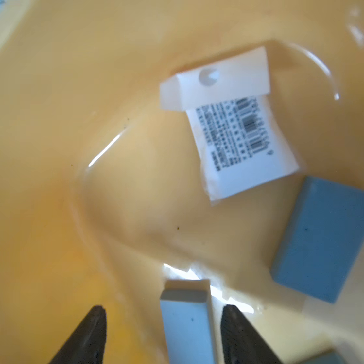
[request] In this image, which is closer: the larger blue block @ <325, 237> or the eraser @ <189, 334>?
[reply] The larger blue block.
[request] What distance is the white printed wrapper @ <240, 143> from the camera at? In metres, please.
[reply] 0.087 metres.
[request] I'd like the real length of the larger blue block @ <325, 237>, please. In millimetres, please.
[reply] 43 millimetres.
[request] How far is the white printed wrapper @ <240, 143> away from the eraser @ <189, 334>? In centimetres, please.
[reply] 9.0 centimetres.
